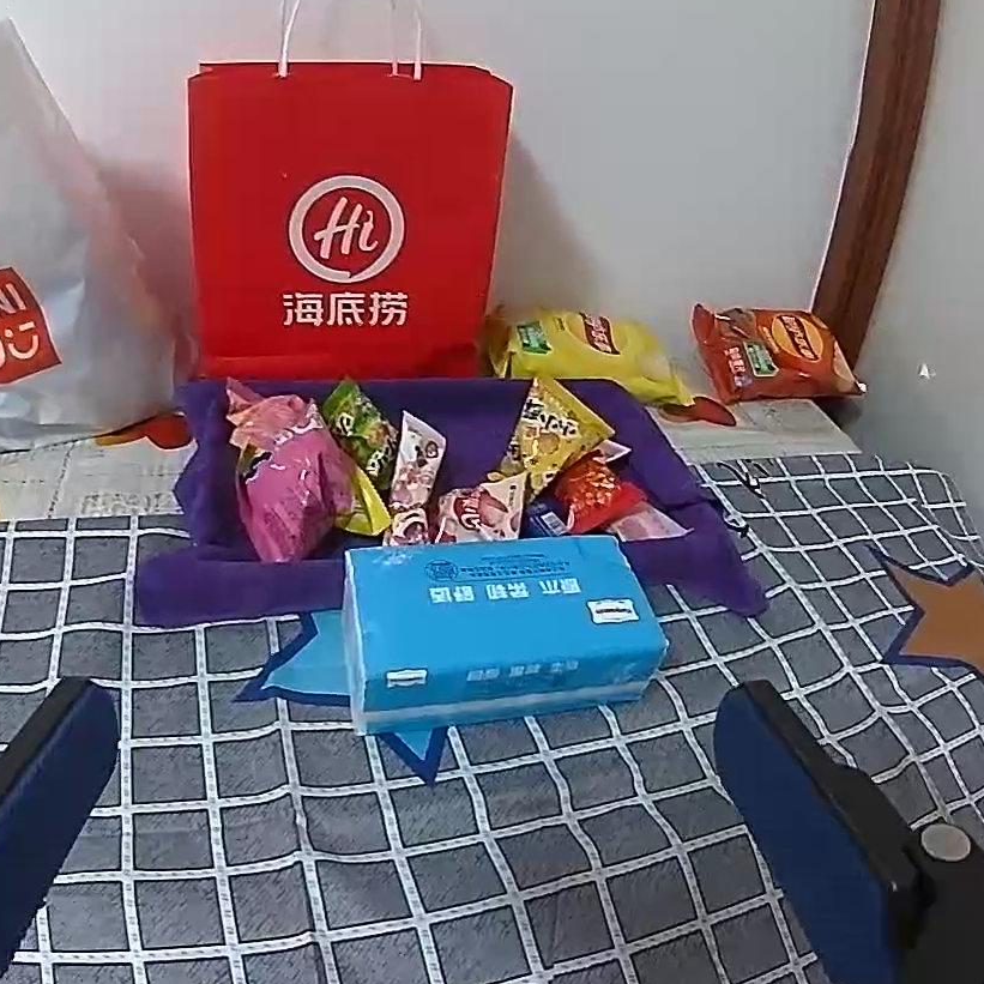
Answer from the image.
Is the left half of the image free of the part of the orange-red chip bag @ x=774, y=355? Yes.
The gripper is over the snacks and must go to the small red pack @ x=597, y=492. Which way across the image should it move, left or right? Right.
